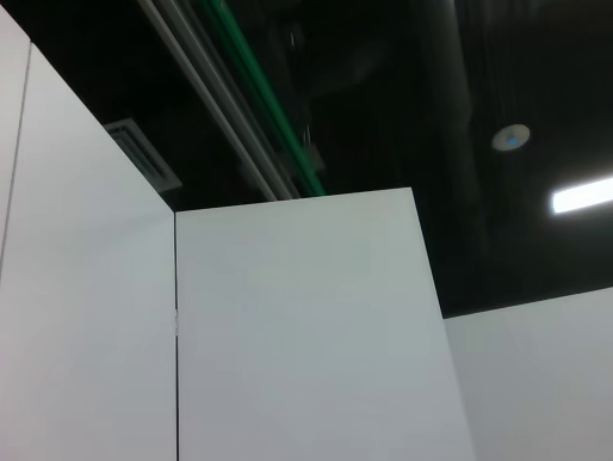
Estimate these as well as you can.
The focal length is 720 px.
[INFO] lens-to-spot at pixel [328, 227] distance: 1.15m
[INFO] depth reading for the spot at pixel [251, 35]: 2.73m
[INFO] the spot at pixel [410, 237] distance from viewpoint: 1.13m
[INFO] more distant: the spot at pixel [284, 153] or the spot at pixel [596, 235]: The spot at pixel [596, 235]
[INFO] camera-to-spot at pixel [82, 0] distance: 2.44m
